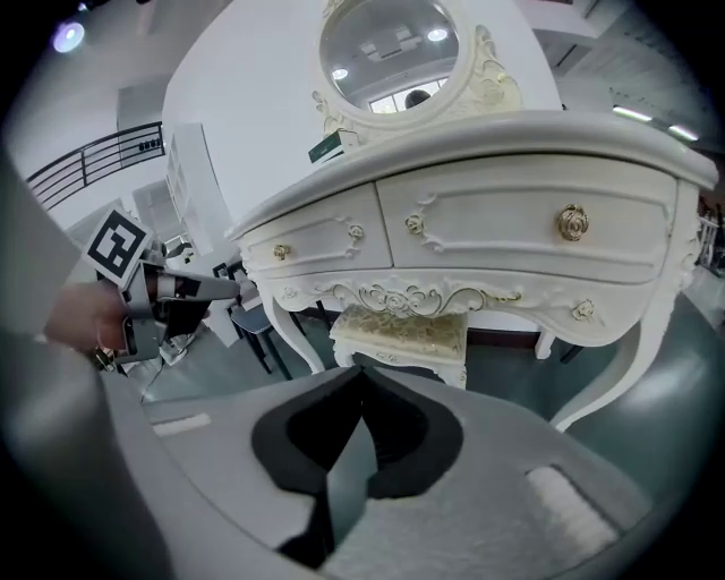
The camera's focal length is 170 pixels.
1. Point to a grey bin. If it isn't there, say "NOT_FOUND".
NOT_FOUND
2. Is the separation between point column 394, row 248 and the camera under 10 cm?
No.
